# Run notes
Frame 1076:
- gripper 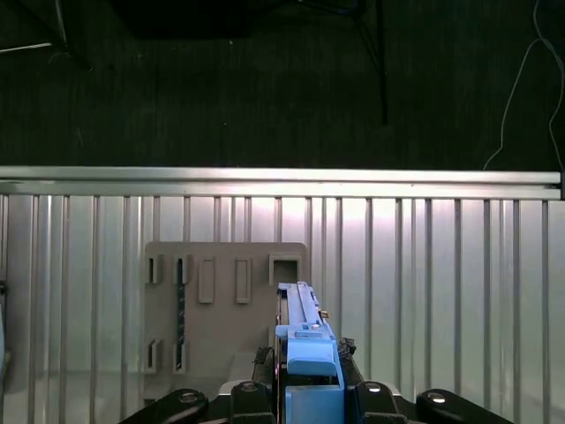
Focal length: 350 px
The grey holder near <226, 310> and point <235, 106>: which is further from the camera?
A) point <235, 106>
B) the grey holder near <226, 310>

A

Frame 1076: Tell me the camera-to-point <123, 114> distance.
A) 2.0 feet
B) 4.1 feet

B

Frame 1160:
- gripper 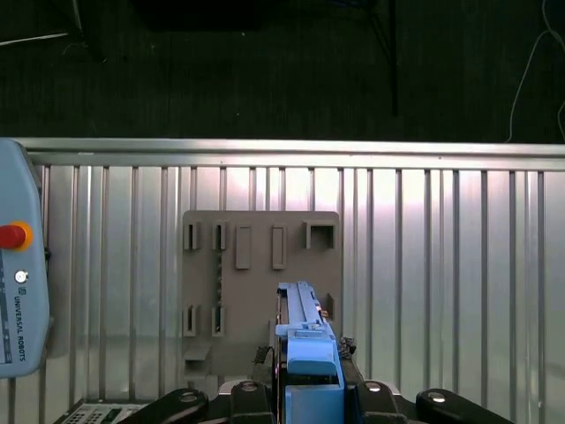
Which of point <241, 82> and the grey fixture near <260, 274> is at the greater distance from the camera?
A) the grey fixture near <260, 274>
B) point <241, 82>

B

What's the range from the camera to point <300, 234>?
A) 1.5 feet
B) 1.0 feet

A

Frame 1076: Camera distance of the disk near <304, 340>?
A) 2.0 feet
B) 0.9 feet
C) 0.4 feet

C

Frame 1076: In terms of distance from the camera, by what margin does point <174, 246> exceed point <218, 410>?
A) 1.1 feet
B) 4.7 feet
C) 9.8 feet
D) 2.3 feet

A

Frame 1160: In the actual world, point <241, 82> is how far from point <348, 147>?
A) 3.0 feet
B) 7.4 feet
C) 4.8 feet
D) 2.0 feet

A

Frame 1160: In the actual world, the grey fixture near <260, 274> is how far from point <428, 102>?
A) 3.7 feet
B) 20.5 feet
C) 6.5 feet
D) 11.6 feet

A

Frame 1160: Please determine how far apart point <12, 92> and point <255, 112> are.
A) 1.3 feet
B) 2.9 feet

B

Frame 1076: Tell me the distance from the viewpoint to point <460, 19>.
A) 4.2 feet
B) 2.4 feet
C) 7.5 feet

A

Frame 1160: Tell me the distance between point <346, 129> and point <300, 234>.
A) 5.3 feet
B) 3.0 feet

B

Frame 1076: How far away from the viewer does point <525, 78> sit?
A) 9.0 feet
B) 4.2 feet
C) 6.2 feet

B

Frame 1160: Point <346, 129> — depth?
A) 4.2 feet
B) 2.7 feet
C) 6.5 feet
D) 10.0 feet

A

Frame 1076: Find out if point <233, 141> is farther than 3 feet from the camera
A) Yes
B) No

A

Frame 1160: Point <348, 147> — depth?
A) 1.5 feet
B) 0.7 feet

A

